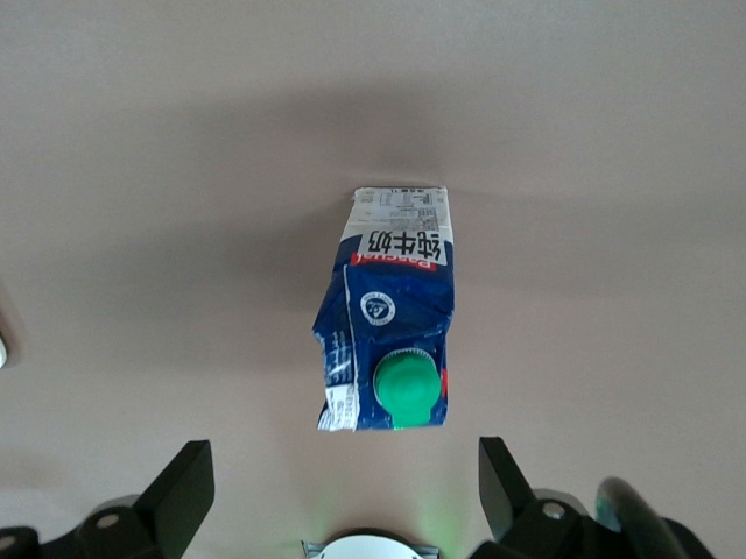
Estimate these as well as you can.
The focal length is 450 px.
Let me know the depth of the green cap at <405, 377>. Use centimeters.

21.2 centimeters

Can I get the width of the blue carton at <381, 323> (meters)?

0.064 meters

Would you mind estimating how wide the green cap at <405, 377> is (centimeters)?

3.0 centimeters

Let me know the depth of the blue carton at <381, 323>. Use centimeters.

21.5 centimeters

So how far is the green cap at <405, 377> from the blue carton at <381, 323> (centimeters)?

2.8 centimeters

